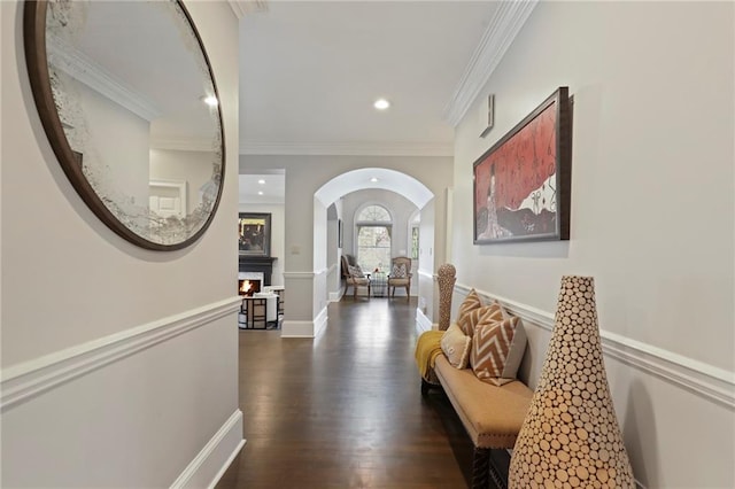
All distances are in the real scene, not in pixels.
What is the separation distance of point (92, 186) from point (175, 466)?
3.81 ft

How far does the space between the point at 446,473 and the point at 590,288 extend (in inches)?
52.8

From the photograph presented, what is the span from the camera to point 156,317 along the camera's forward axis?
1244 mm

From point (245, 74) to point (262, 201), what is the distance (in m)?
6.47

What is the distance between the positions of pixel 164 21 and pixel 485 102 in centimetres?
197

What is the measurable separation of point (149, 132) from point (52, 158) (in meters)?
0.43

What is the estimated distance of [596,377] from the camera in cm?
103

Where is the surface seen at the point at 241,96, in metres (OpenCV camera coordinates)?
(-1.15, -1.35, 3.05)

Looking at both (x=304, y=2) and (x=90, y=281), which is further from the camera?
(x=304, y=2)

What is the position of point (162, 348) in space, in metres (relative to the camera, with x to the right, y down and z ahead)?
(-0.79, 0.40, 1.28)

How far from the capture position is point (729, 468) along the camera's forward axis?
2.61 ft

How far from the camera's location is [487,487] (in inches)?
59.5

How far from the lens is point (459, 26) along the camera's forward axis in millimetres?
2045

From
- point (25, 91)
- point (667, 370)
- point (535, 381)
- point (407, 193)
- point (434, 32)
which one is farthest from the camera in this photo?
point (407, 193)

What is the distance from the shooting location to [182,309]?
1.41 m

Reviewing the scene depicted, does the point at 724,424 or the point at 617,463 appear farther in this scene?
the point at 617,463

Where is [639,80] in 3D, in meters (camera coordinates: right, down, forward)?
(0.86, -0.52, 1.05)

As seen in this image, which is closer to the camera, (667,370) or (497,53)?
(667,370)

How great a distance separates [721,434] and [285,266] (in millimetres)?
4249

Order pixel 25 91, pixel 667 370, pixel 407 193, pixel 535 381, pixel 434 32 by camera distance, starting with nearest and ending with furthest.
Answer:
pixel 25 91 → pixel 667 370 → pixel 535 381 → pixel 434 32 → pixel 407 193

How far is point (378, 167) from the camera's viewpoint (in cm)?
450

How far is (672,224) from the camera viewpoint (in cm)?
93

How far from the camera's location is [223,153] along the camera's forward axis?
68.7 inches
